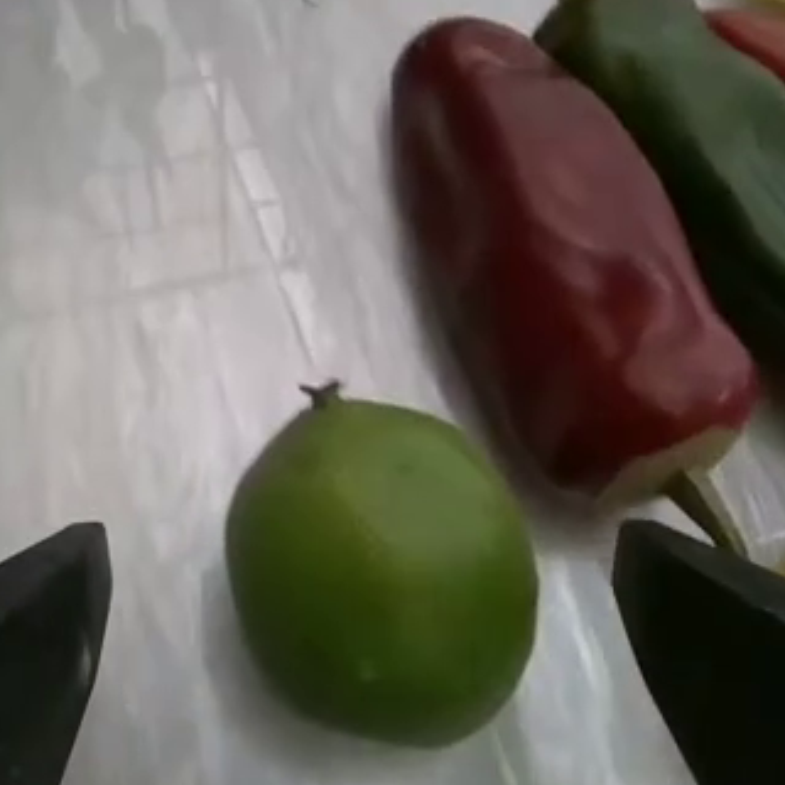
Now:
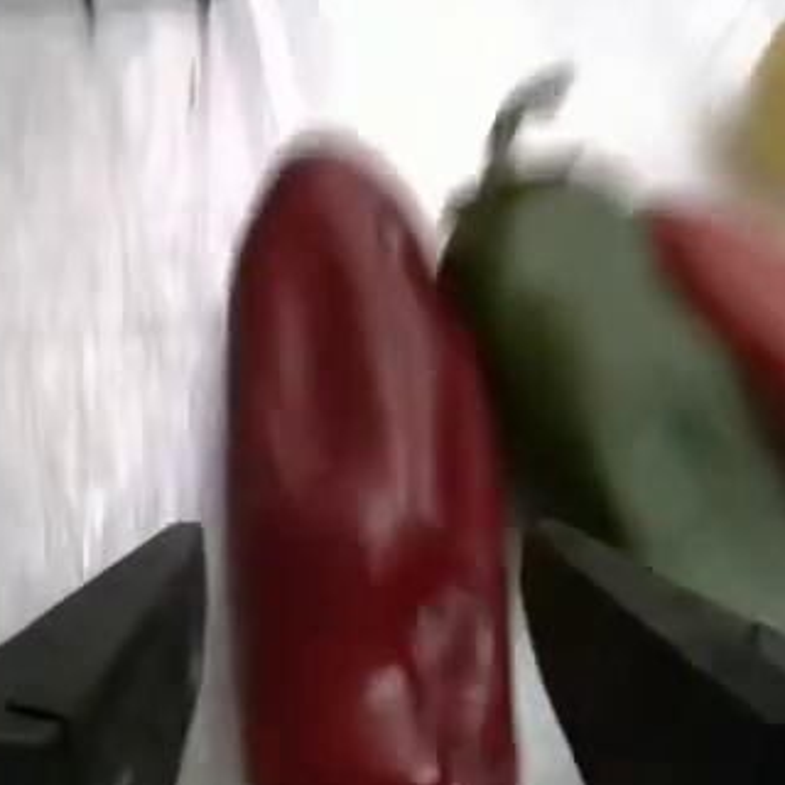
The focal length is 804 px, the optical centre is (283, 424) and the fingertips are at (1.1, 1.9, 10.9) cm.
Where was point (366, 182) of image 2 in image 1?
[483, 32]
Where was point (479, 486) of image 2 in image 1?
[645, 198]
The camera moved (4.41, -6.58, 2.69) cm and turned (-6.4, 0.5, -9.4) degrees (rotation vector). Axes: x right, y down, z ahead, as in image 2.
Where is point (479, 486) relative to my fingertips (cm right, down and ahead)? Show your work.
Match in image 1: (645, 198)
Lens distortion: small
With the camera's turn undone = (645, 198) rotated by (6.4, -0.5, 9.4) degrees = (689, 164)
Shift in y = 164 - 486 = -322 px
Pixels from centre = 164 - 424 = -260 px
Depth = (focal length * move down - pixels from centre * move ahead) / shift = (804 * (-6.58) - (-260) * 2.69) / (-322) = (-5290.32 - (-699.4)) / (-322) = -4590.92 / (-322) = 14.3 cm
Right of the camera = (x - centre x) * depth / focal length = (479 - 283) * 14.3 / 804 = 3.5 cm
Down from the camera = (y - centre y) * depth / focal length = (486 - 424) * 14.3 / 804 = 1.1 cm
From the fingertips = (right, down, depth) - fingertips = (3.5, 1.1, 14.3) - (1.1, 1.9, 10.9) = (2.4, -0.8, 3.4) cm
Between the fingers? no
